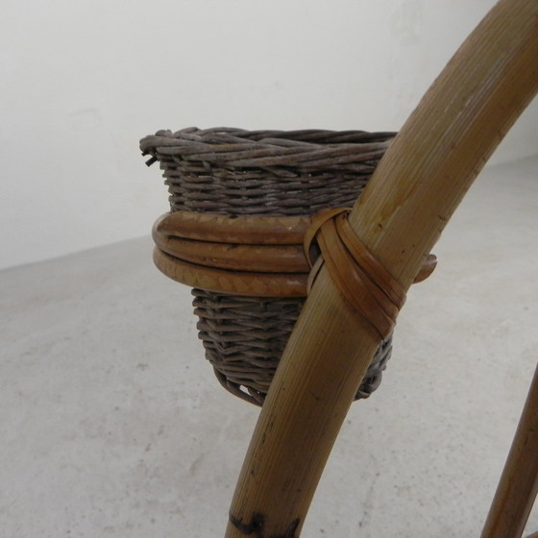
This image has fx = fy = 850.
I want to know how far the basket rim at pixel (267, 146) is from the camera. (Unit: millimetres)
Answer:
I'd estimate 459 millimetres.
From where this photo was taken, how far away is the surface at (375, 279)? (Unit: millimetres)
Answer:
It's about 369 millimetres away.
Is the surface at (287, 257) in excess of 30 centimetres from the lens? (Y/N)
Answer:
Y
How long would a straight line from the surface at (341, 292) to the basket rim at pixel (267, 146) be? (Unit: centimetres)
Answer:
It comes to 12 centimetres.
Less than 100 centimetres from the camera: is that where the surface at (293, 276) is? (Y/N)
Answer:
Y
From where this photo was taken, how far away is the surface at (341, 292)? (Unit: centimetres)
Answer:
38 centimetres from the camera.
